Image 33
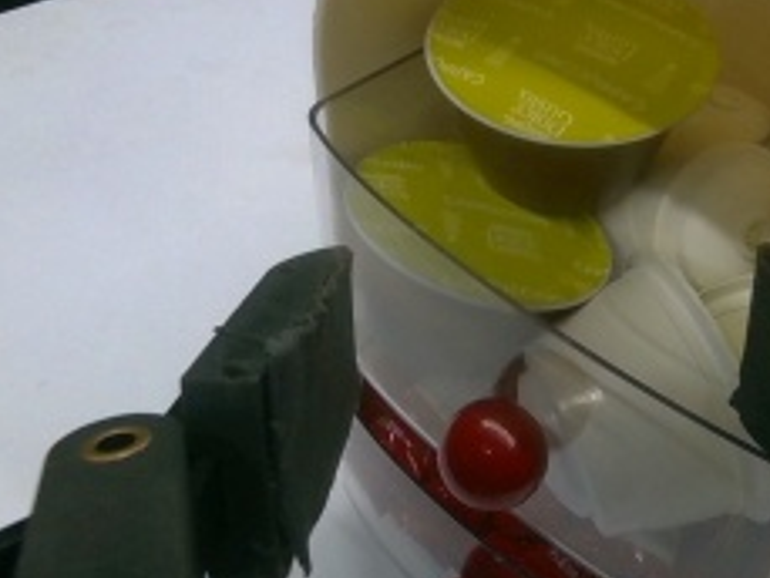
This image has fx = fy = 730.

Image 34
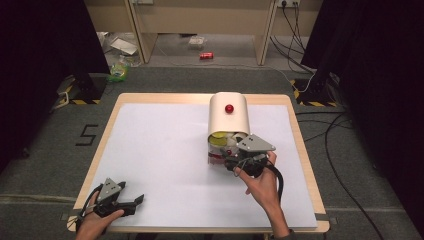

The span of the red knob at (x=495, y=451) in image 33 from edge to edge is 0.5 inches.
